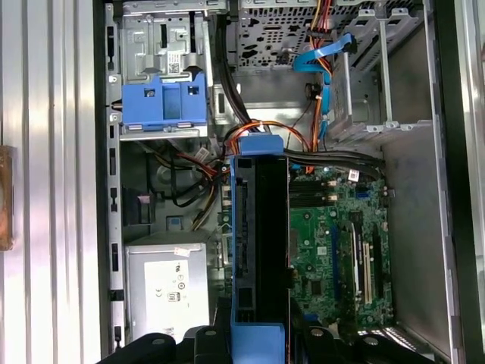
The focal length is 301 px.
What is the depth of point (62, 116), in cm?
45.7
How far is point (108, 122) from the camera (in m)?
0.290
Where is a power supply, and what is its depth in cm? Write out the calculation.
Pixel: (167, 284)
Endpoints: (128, 295), (207, 291)
Size in the image = sqrt((207 - 128)**2 + (295 - 291)**2) = 79 px
Real size ~ 7.8 cm
Distance from the camera = focal length * real size / size in the image = 301 * 7.8 / 79 = 29.7 cm
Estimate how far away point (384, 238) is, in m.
0.437
